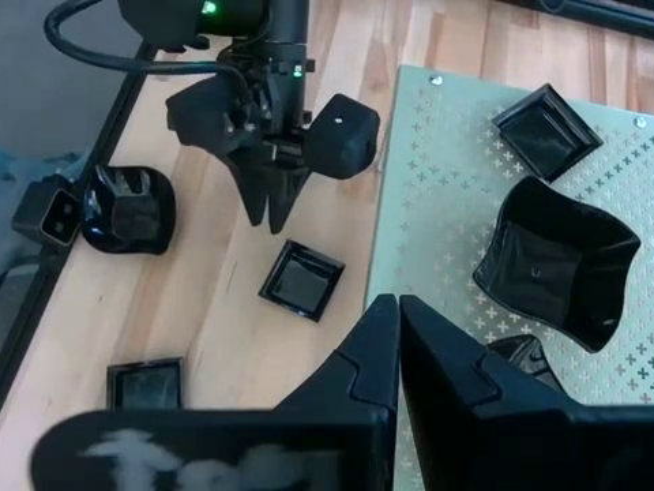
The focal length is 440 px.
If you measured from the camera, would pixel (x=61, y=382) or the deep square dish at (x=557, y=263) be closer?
the deep square dish at (x=557, y=263)

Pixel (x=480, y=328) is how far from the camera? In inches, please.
10.9 inches

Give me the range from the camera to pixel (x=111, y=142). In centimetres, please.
47.4 centimetres

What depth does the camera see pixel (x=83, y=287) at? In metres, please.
0.426 metres

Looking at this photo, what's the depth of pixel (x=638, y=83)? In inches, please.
21.2 inches

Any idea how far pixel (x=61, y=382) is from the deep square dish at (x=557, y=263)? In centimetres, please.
41.2 centimetres

